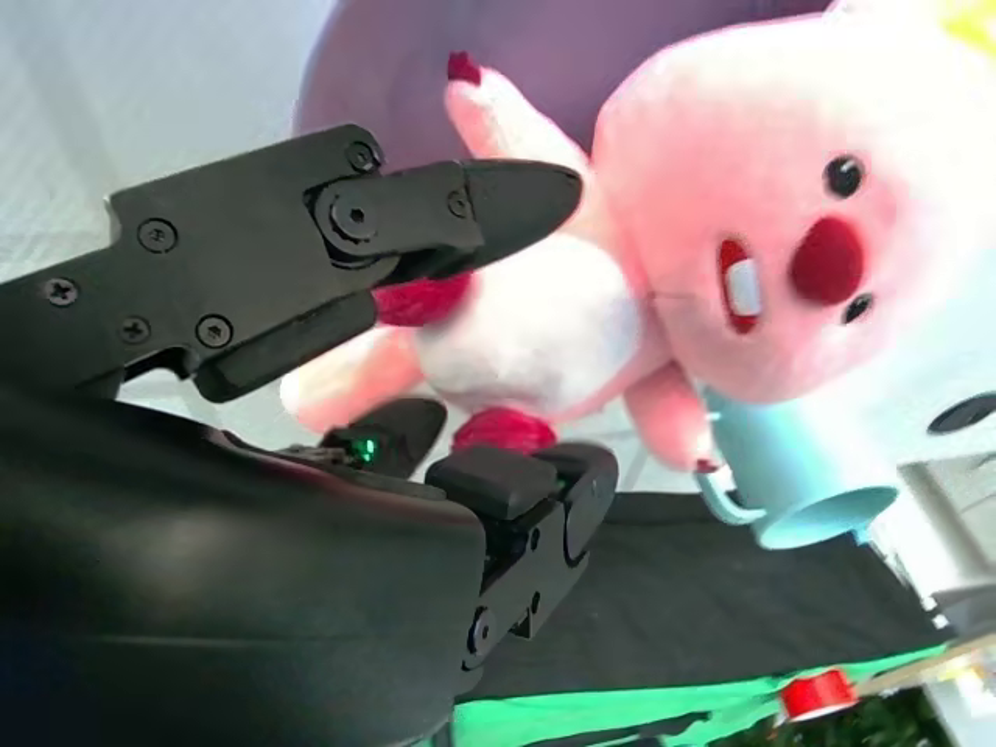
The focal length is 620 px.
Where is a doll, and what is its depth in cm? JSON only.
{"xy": [789, 175], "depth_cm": 14.9}
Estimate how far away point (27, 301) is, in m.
0.06
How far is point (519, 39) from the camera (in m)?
0.19
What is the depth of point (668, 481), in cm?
50.2
